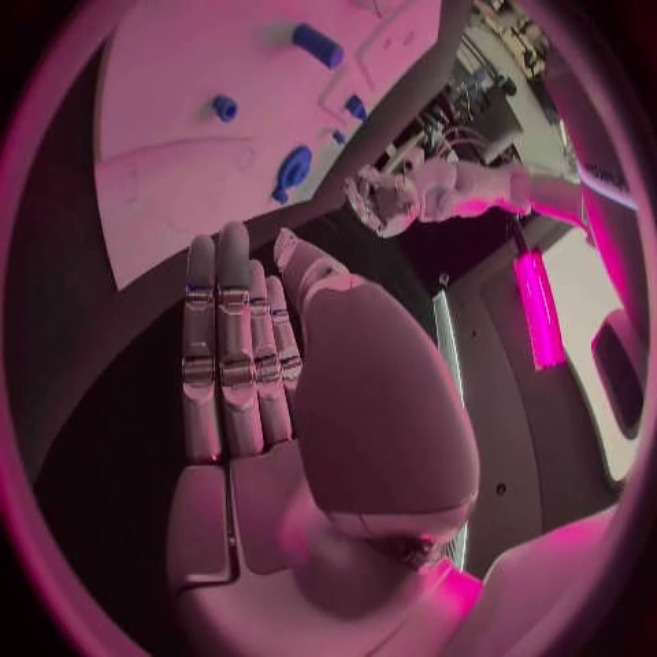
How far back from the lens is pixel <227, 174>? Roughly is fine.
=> 15 centimetres
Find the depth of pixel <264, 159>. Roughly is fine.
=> 18 centimetres
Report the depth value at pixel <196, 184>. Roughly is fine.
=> 13 centimetres
